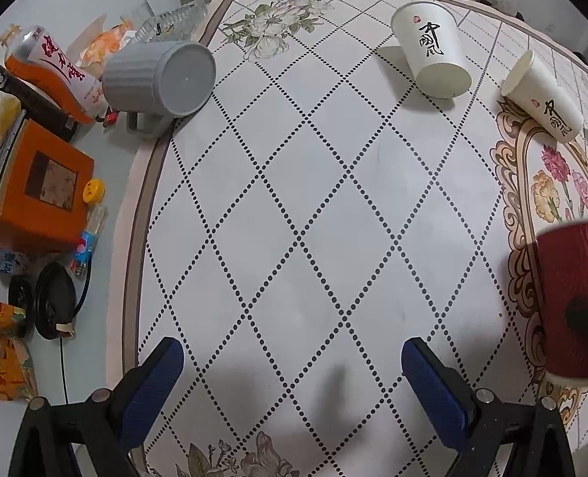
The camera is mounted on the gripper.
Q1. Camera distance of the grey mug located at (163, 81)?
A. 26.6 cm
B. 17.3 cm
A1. B

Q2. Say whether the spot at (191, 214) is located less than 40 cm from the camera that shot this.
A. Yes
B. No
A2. A

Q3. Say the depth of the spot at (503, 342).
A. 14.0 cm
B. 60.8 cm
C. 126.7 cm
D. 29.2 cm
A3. A

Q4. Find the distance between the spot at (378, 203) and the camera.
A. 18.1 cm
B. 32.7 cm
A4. A

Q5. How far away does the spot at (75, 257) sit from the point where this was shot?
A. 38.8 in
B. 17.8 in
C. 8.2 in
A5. C

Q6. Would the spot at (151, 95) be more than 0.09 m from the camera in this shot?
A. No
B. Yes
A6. B

